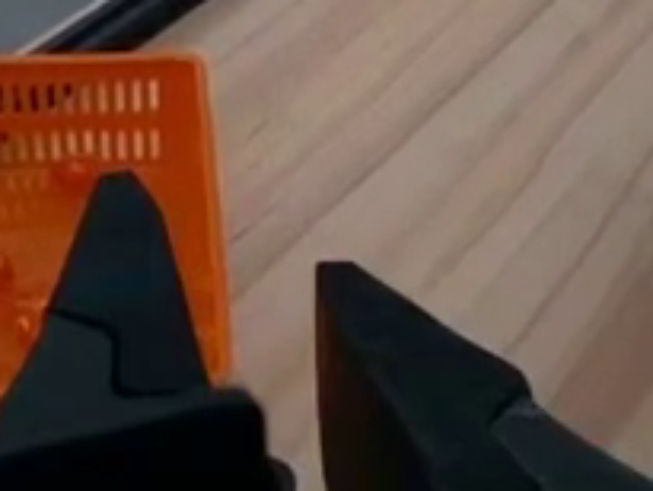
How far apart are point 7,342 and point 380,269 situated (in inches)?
6.01

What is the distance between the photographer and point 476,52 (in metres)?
0.53

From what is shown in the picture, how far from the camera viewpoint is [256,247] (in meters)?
0.44

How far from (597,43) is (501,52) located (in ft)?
0.18

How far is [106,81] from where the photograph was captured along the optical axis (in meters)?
0.42

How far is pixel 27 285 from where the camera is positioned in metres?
0.41

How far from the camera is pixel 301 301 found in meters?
0.42

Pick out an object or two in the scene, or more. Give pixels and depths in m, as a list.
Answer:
- orange tray (49, 205): 0.434 m

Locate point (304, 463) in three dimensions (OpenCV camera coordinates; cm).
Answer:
(-0.9, 7.7, 37.9)

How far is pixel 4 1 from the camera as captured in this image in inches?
69.85

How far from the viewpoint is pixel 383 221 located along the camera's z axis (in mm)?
454

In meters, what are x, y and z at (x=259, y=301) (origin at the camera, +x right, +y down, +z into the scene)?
(-0.028, 0.022, 0.421)

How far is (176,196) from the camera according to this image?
1.423ft

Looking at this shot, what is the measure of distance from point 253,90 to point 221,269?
0.523ft
